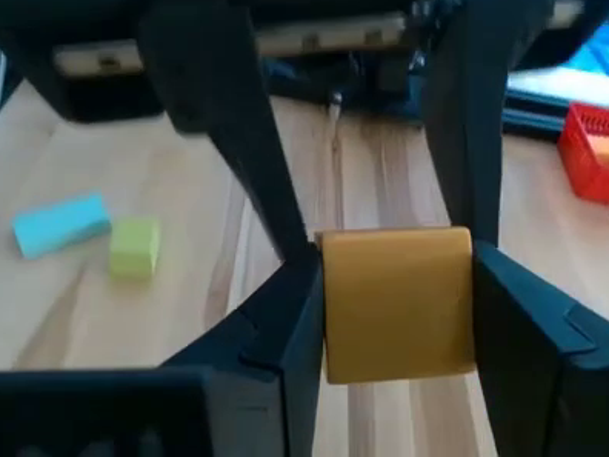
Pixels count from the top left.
Q: How wide does the teal block at (60, 225) measure? Give it in cm. Leave out the unit.
A: 3.0
